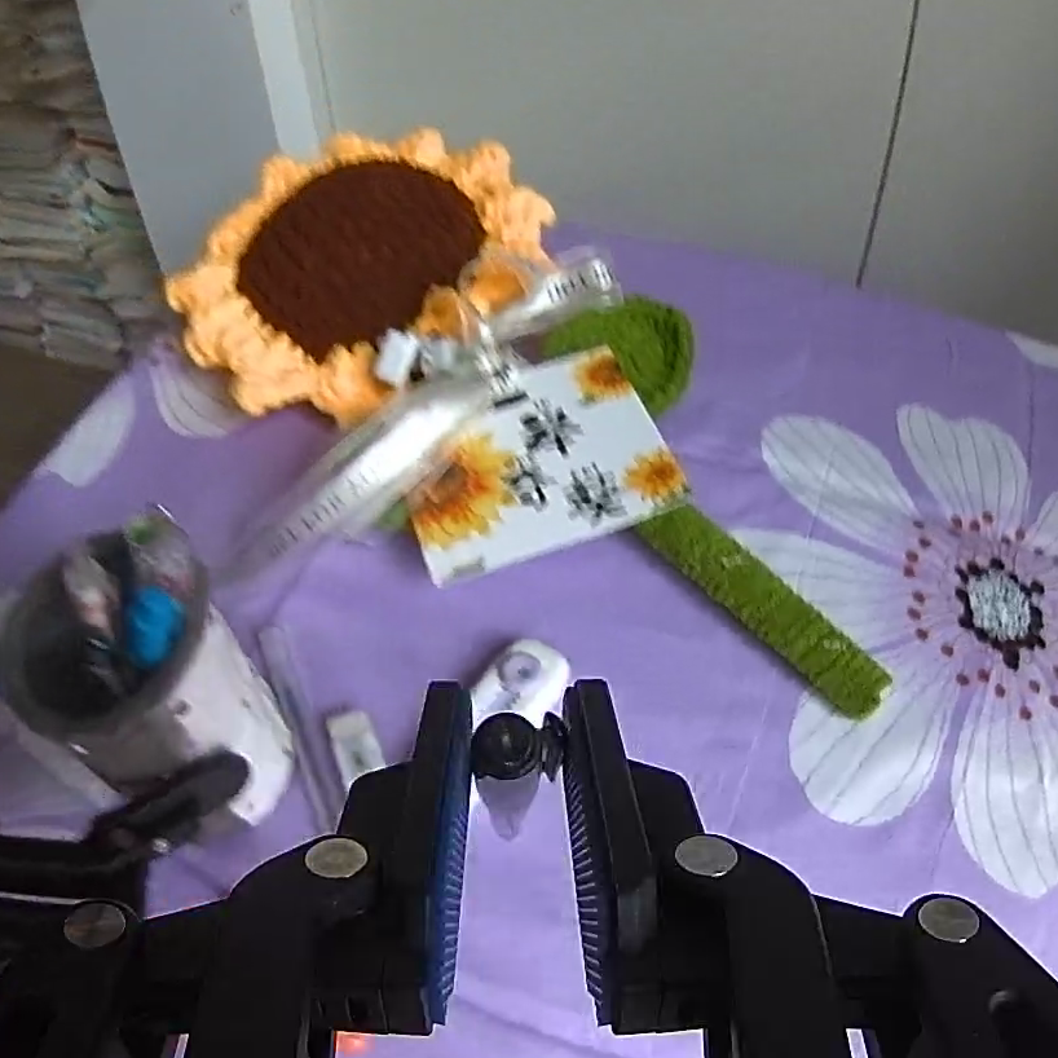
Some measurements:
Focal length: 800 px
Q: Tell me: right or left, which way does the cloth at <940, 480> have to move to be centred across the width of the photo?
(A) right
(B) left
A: (B)
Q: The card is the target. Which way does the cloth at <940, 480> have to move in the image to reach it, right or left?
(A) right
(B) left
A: (B)
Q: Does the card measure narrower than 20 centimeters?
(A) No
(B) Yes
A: (B)
